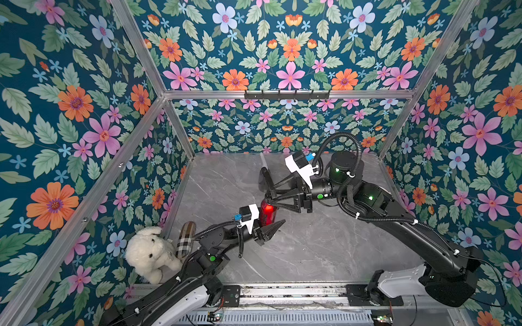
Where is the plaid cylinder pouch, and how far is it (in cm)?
(185, 243), 84.8 cm
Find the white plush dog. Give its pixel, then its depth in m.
(148, 253), 0.678 m
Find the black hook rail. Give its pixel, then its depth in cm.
(312, 96), 93.9 cm
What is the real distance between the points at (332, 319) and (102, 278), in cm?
78.8
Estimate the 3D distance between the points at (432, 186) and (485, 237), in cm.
27.3
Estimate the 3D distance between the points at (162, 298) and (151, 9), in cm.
92.9
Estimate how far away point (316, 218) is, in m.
0.966
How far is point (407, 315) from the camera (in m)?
0.715
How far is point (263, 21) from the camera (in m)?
0.735
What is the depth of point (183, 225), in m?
0.919
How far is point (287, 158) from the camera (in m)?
0.474
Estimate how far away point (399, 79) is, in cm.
91.0
